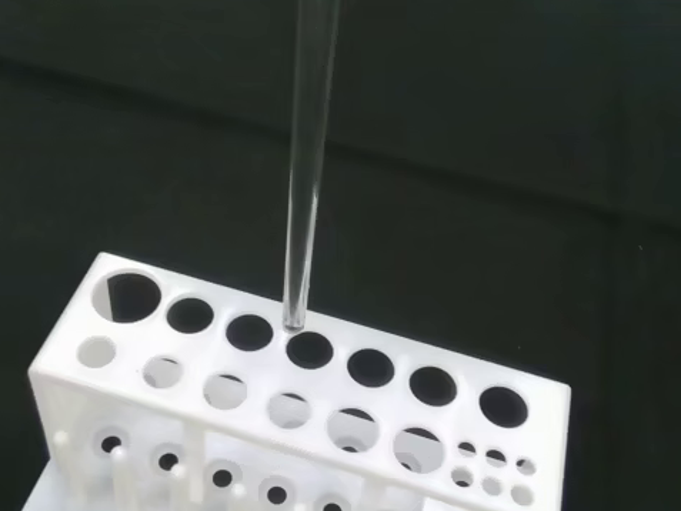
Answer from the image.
<question>What's the z-distance of pixel (511, 408) from the camera? (in centimeters)</question>
<answer>39.7</answer>
<question>What's the z-distance of pixel (290, 347) from the camera? (in centimeters)</question>
<answer>39.6</answer>
<question>What's the z-distance of pixel (129, 484) from the camera? (in centimeters)</question>
<answer>38.7</answer>
<question>What's the z-distance of pixel (399, 497) from the camera? (in centimeters)</question>
<answer>43.3</answer>
